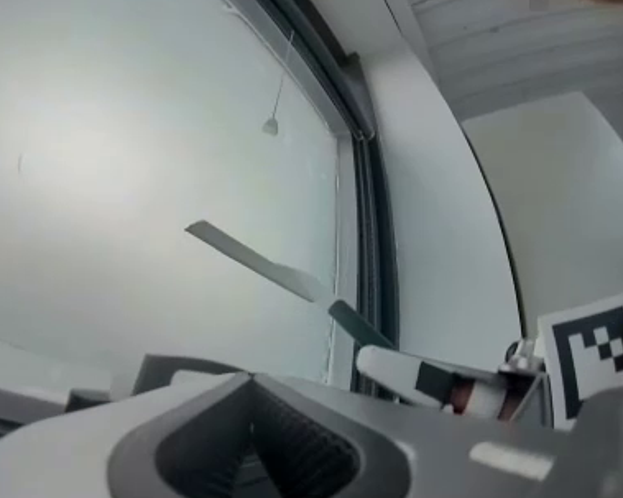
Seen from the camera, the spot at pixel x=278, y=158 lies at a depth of 44 cm.
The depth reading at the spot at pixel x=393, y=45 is 102 cm.
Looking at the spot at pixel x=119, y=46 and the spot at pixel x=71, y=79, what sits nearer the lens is the spot at pixel x=71, y=79.
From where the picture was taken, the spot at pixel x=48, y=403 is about 9 cm away.
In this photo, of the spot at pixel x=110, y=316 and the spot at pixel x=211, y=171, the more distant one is the spot at pixel x=211, y=171.
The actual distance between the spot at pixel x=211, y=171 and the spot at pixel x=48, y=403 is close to 29 cm.
